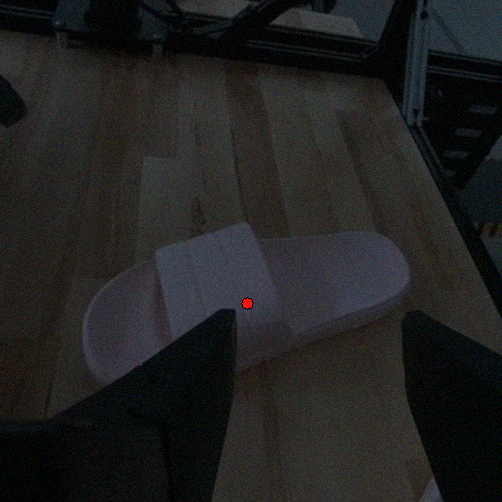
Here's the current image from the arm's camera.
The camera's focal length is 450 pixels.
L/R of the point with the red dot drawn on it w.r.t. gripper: Left.
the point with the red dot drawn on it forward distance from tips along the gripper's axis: 163 millimeters.
